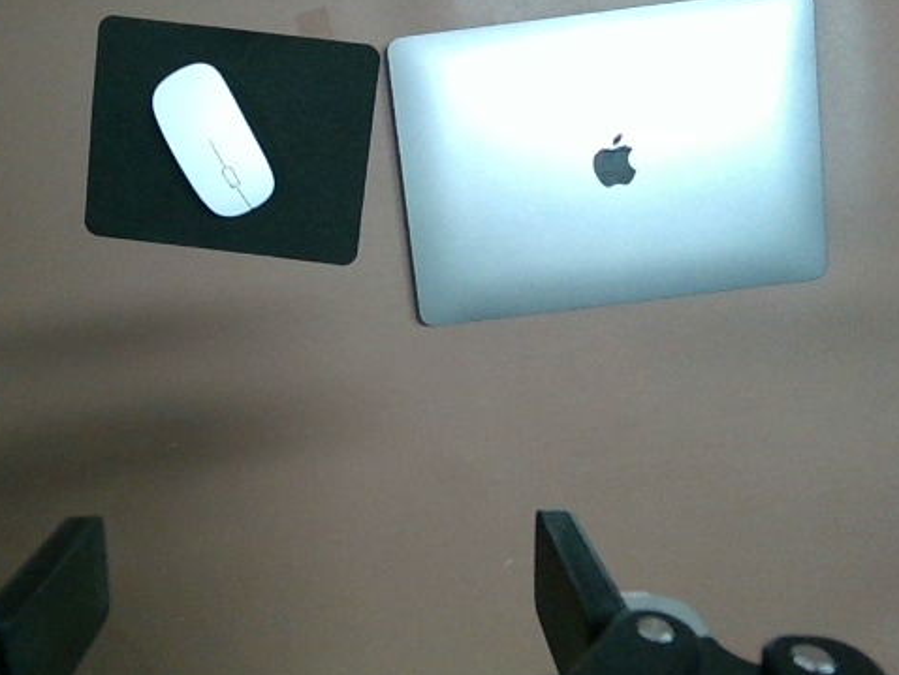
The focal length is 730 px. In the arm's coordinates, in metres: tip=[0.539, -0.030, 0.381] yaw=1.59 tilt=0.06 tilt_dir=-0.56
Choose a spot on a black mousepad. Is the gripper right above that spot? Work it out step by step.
Black mousepad: pixel (303, 91)
Where the gripper would land: (375, 265)
Error right in the image ≈ -0.050 m
Error up in the image ≈ 0.128 m
Image right, in the arm's axes = (cos(yaw), sin(yaw)) = (cos(1.59), sin(1.59)) = (-0.019, 1.000)
Image up, in the arm's axes = (-sin(yaw), cos(yaw)) = (-1.000, -0.019)
Move = error right * image right + error up * image up = -0.050 * (-0.019, 1.000) + 0.128 * (-1.000, -0.019) = (-0.127, -0.052) m
Goal = tip + move = (0.539, -0.030) + (-0.127, -0.052) = (0.412, -0.082) m
Length of the move = sqrt((-0.127)^2 + (-0.052)^2) = 0.137 m
Lined up (within 0.02 m)? 0.137 >= 0.02, so no
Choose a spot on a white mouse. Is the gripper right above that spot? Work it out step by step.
White mouse: pixel (204, 125)
Where the gripper would land: (375, 265)
Error right in the image ≈ -0.117 m
Error up in the image ≈ 0.105 m
Image right, in the arm's axes = (cos(yaw), sin(yaw)) = (cos(1.59), sin(1.59)) = (-0.019, 1.000)
Image up, in the arm's axes = (-sin(yaw), cos(yaw)) = (-1.000, -0.019)
Move = error right * image right + error up * image up = -0.117 * (-0.019, 1.000) + 0.105 * (-1.000, -0.019) = (-0.103, -0.119) m
Goal = tip + move = (0.539, -0.030) + (-0.103, -0.119) = (0.436, -0.149) m
Length of the move = sqrt((-0.103)^2 + (-0.119)^2) = 0.157 m
Lined up (within 0.02 m)? 0.157 >= 0.02, so no
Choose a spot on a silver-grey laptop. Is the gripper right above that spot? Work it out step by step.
Silver-grey laptop: pixel (614, 156)
Where the gripper would land: (375, 265)
Error right in the image ≈ 0.175 m
Error up in the image ≈ 0.077 m
Image right, in the arm's axes = (cos(yaw), sin(yaw)) = (cos(1.59), sin(1.59)) = (-0.019, 1.000)
Image up, in the arm's axes = (-sin(yaw), cos(yaw)) = (-1.000, -0.019)
Move = error right * image right + error up * image up = 0.175 * (-0.019, 1.000) + 0.077 * (-1.000, -0.019) = (-0.080, 0.174) m
Goal = tip + move = (0.539, -0.030) + (-0.080, 0.174) = (0.459, 0.144) m
Length of the move = sqrt((-0.080)^2 + 0.174^2) = 0.192 m
Lined up (within 0.02 m)? 0.192 >= 0.02, so no
